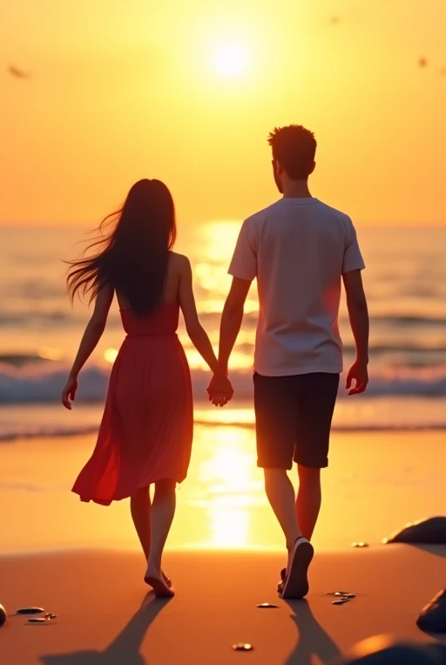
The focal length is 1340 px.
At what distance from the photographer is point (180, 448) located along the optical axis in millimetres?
6649

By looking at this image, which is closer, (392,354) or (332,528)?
(332,528)

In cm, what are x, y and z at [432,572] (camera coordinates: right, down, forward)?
(113, 130, 725)

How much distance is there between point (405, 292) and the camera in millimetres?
47905

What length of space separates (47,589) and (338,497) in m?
3.49

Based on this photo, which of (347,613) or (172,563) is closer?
(347,613)

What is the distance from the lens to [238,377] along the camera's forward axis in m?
21.6

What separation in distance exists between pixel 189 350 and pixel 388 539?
2288 cm

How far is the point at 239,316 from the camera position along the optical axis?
6363 millimetres

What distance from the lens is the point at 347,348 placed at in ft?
95.9

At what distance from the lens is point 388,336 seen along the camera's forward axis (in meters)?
34.8

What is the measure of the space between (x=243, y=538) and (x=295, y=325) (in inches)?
94.8

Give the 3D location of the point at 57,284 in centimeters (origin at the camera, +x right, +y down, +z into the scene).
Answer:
(-599, -174, 4852)

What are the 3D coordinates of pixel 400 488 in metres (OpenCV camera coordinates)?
(1.37, 1.21, 10.36)

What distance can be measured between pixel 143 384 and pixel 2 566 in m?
1.50

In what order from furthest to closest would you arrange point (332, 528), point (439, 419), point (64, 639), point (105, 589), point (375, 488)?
1. point (439, 419)
2. point (375, 488)
3. point (332, 528)
4. point (105, 589)
5. point (64, 639)

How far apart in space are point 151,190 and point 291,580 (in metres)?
2.04

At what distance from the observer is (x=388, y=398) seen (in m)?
19.0

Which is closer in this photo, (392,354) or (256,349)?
(256,349)

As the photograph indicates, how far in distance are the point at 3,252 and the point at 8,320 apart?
2908cm

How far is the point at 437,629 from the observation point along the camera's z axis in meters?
5.53

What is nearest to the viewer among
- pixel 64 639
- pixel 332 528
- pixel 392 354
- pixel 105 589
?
pixel 64 639

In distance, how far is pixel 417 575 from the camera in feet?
23.4
